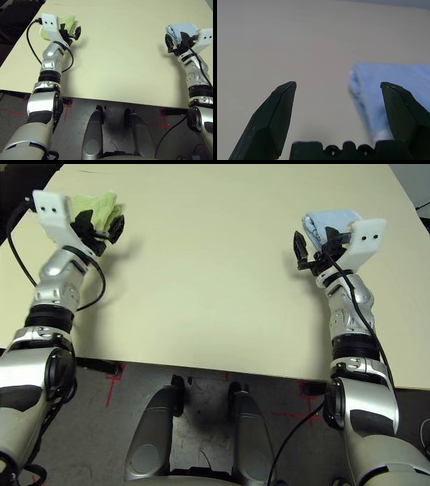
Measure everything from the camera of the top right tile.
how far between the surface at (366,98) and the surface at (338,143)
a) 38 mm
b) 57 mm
b
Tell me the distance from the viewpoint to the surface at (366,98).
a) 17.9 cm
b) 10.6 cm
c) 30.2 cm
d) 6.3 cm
a
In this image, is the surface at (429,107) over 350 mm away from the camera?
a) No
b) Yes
a
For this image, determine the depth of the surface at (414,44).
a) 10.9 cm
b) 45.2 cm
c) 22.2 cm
b
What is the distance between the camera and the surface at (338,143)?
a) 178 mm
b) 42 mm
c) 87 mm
a
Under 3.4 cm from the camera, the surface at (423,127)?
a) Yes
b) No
b
